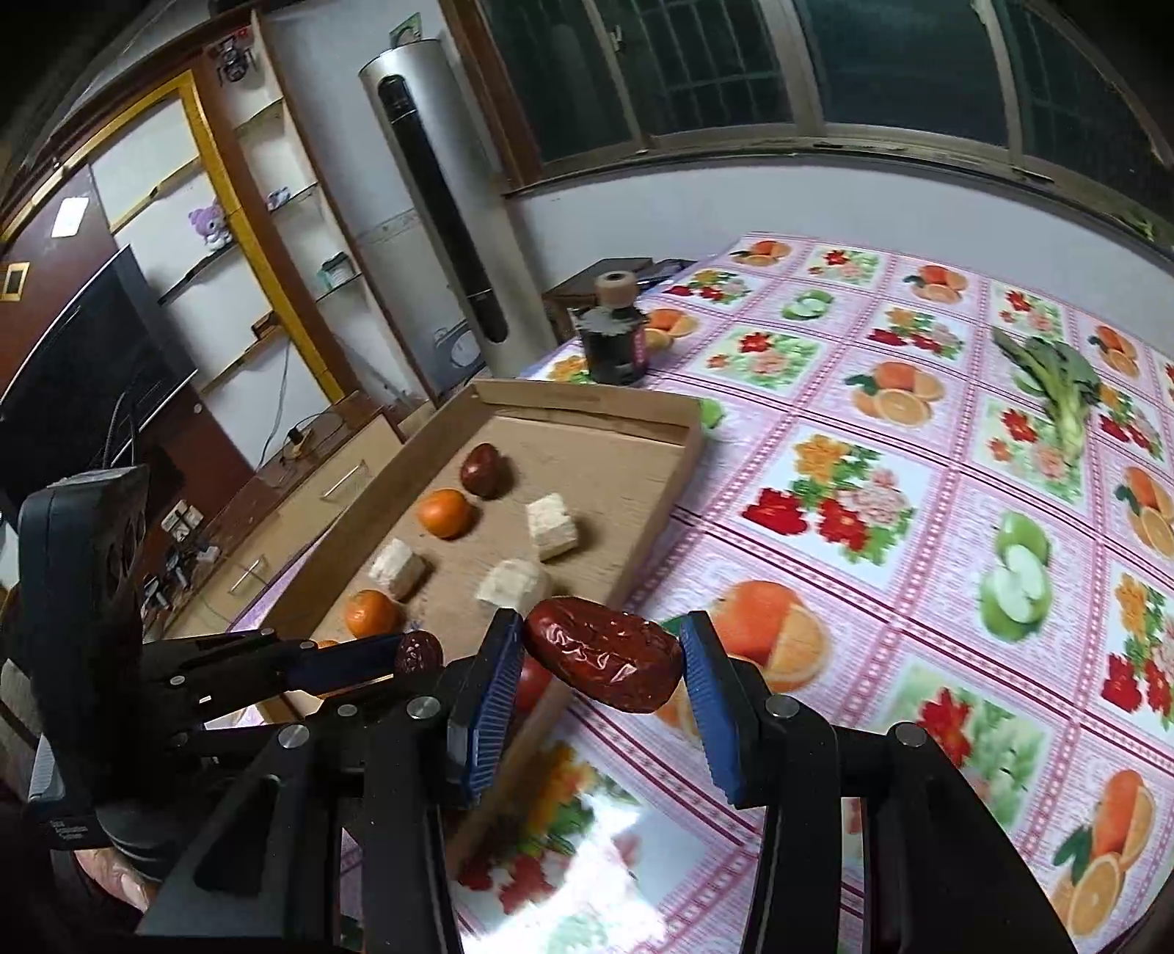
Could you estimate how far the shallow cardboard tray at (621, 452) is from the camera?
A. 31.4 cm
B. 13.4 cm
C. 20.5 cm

A. 31.4 cm

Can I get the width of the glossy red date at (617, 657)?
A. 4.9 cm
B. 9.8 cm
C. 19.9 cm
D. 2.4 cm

D. 2.4 cm

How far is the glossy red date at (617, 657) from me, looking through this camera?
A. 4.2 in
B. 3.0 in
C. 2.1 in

A. 4.2 in

